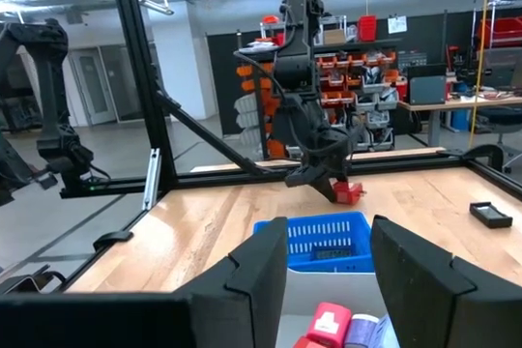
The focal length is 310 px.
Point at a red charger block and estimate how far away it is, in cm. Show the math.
Pixel: (330, 324)
Endpoints: (312, 320), (346, 330)
Span in pixels = sqrt((346 - 312)**2 + (330 - 320)**2) = 35 px
Actual span ~ 3.2 cm
Distance = focal length * actual span / span in pixels = 310 * 3.2 / 35 = 28.3 cm
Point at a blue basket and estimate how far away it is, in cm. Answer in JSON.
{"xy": [328, 233], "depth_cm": 43.8}
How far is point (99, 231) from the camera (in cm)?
245.2
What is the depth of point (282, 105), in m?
0.496
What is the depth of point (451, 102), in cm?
212.4
